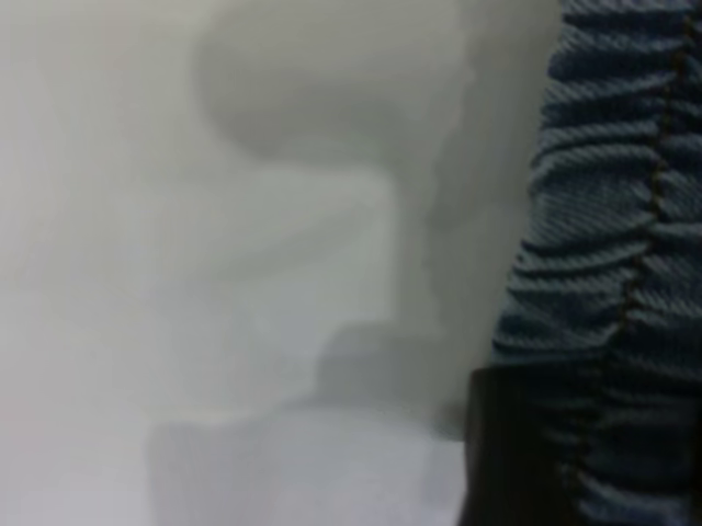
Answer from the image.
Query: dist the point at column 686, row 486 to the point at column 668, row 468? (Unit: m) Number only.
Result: 0.005
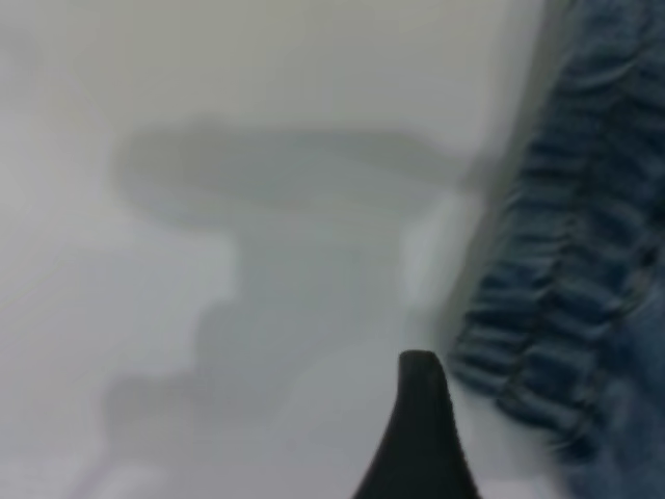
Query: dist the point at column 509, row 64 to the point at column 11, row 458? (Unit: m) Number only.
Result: 0.192
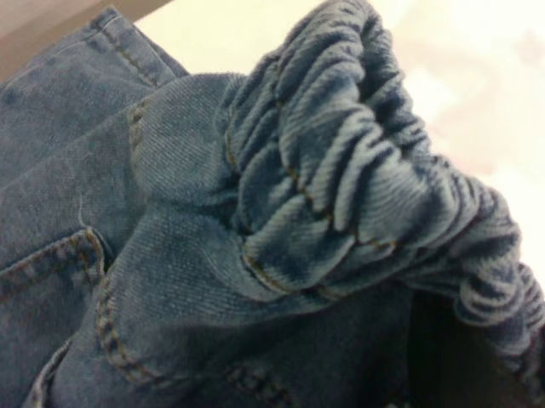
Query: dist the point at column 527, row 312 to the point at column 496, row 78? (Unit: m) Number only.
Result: 0.316
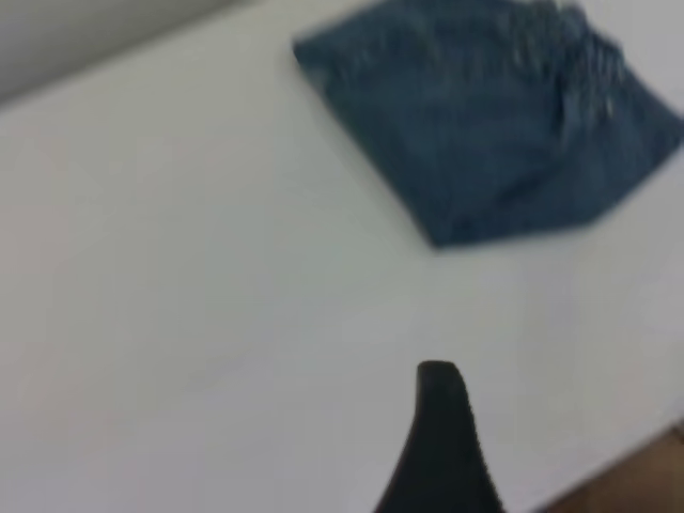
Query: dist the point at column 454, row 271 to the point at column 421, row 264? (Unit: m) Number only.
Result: 0.029
